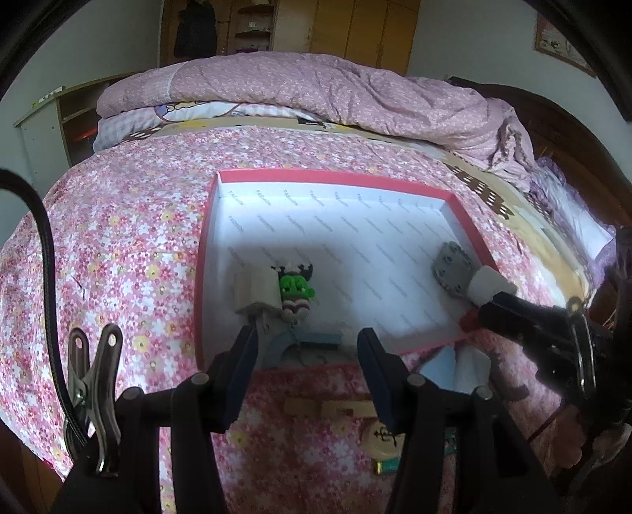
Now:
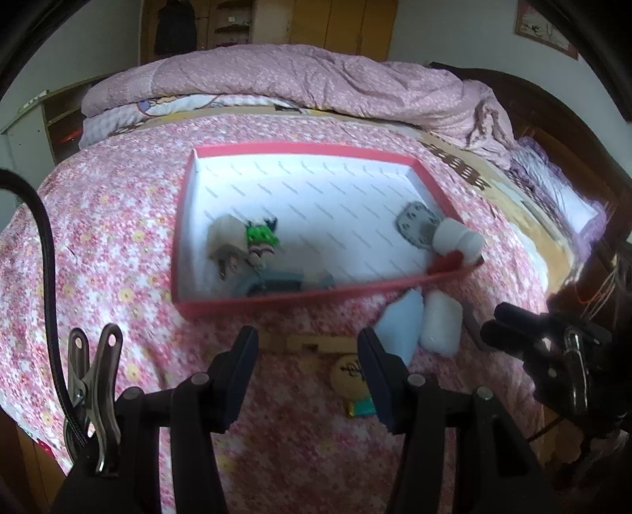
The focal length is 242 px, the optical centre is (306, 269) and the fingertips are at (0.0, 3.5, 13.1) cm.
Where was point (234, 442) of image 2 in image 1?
[261, 499]
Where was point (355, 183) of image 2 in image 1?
[391, 219]
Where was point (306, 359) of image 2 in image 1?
[339, 422]
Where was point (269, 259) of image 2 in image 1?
[304, 316]
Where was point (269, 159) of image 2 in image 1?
[300, 188]
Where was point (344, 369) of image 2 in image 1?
[377, 434]
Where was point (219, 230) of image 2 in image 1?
[250, 278]
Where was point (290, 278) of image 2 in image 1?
[327, 340]
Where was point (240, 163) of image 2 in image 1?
[269, 191]
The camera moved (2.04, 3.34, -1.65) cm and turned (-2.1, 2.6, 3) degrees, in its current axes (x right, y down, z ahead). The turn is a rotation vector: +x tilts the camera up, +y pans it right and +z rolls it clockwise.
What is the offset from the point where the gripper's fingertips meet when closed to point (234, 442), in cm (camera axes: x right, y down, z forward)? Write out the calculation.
Match in image 1: (261, 499)
Lens distortion: too large to triangulate
Estimated depth ≈ 11.9 cm
Right of the camera ≈ -4.5 cm
Down from the camera ≈ 10.8 cm
From the fingertips = (right, down, depth) − fingertips = (-4.5, 10.8, 11.9) − (0.0, 3.5, 13.1) = (-4.5, 7.3, -1.2) cm
Between the fingers? no
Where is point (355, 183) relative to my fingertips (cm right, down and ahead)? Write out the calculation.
Match in image 1: (391, 219)
Lens distortion: too large to triangulate
Estimated depth ≈ 27.1 cm
Right of the camera ≈ 5.8 cm
Down from the camera ≈ -10.3 cm
From the fingertips = (right, down, depth) − fingertips = (5.8, -10.3, 27.1) − (0.0, 3.5, 13.1) = (5.8, -13.8, 14.0) cm
Between the fingers? no
